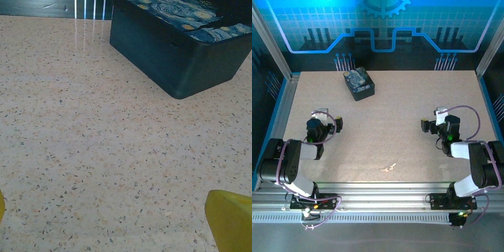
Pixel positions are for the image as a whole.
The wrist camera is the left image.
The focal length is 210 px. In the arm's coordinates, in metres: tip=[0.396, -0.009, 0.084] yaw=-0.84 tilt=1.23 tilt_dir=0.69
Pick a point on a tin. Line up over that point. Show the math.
Tin: pixel (179, 58)
Going straight down, the gripper lands at: (94, 242)
Error right in the picture ≈ 0.088 m
Error up in the picture ≈ 0.176 m
Picture right, in the arm's axes = (cos(yaw), sin(yaw)) = (cos(-0.84), sin(-0.84)) = (0.667, -0.745)
Picture up, in the arm's axes = (-sin(yaw), cos(yaw)) = (0.745, 0.667)
Move = error right · picture right + error up · picture up = 0.088 · (0.667, -0.745) + 0.176 · (0.745, 0.667) = (0.190, 0.052) m
Goal = tip + move = (0.396, -0.009) + (0.190, 0.052) = (0.586, 0.043) m
Distance to move = √(0.190² + 0.052²) = 0.197 m
Already lined up (within 0.02 m)? 0.197 ≥ 0.02, so no
